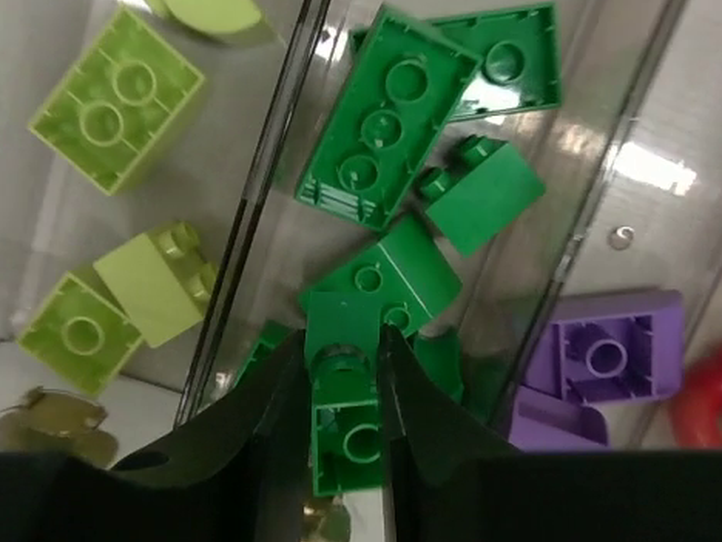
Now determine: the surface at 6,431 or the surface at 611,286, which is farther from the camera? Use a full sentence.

From the camera's viewpoint, the farther of the surface at 6,431 and the surface at 611,286 is the surface at 611,286.

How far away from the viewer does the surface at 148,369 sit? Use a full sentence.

In camera coordinates, the surface at 148,369 has a depth of 0.223 meters.

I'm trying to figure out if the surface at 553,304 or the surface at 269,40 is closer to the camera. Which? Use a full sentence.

Measured from the camera, the closer of the surface at 553,304 and the surface at 269,40 is the surface at 553,304.

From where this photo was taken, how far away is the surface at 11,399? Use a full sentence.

Relative to the camera, the surface at 11,399 sits at a depth of 0.188 meters.

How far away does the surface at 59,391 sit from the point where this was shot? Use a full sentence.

The z-distance from the camera to the surface at 59,391 is 0.197 meters.

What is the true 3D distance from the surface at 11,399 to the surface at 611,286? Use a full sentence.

The distance separating the surface at 11,399 and the surface at 611,286 is roughly 0.203 meters.

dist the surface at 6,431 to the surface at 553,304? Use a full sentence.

As the crow flies, the surface at 6,431 to the surface at 553,304 is 0.159 meters.

